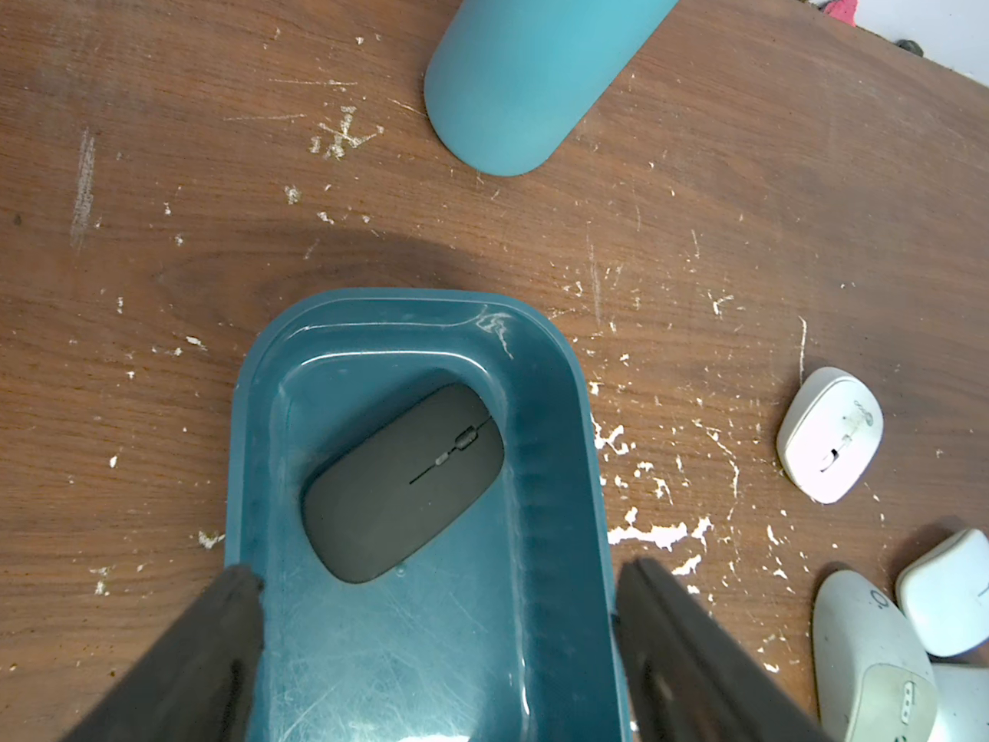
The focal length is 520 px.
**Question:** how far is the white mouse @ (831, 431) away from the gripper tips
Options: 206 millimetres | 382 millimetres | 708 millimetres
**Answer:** 382 millimetres

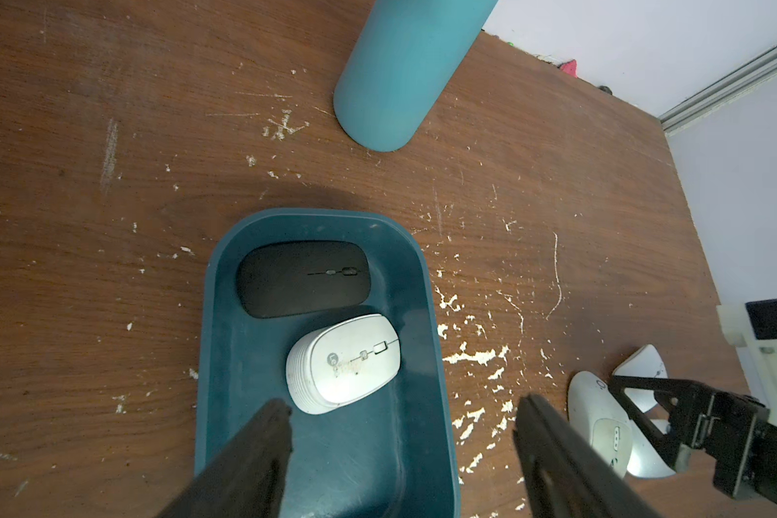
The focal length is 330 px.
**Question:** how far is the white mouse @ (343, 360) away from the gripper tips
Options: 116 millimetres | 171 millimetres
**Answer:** 171 millimetres

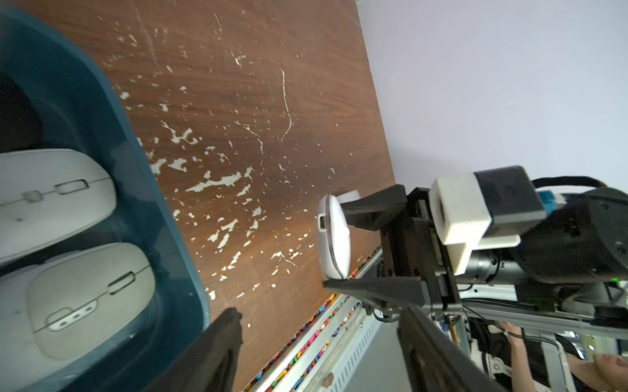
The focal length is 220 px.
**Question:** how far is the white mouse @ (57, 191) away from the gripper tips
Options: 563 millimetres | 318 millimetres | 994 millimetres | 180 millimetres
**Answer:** 180 millimetres

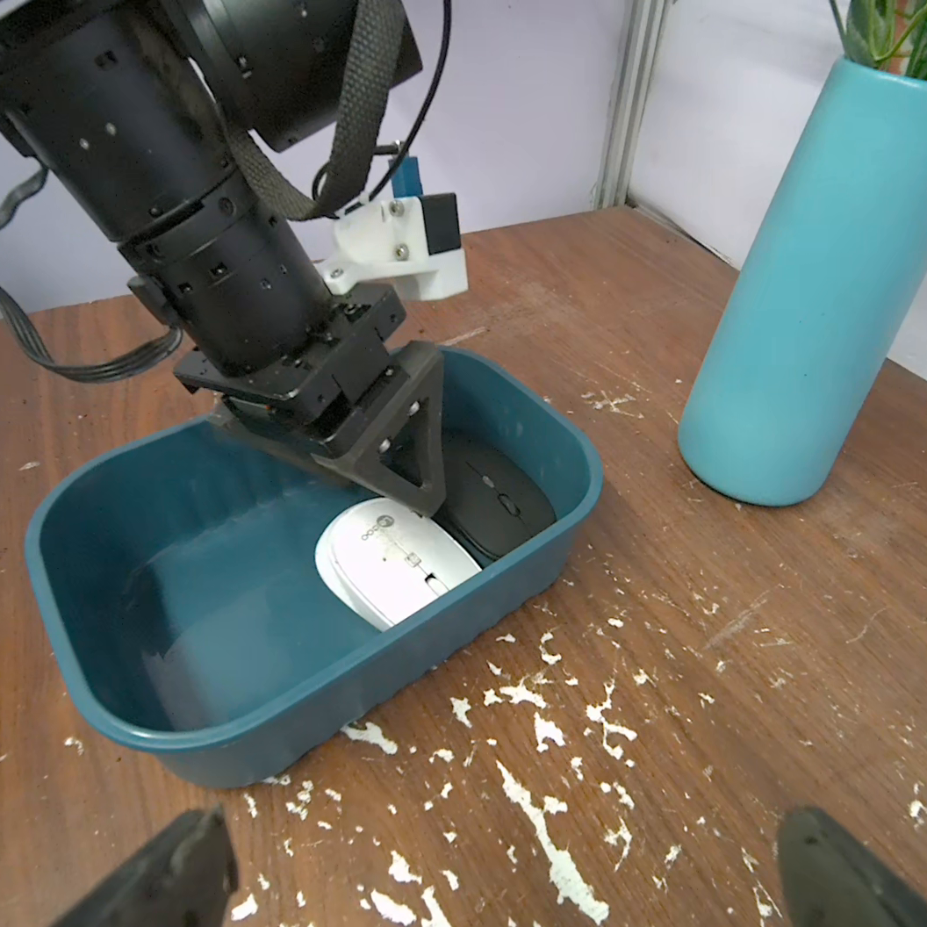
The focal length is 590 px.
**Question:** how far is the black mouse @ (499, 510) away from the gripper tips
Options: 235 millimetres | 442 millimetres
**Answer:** 235 millimetres

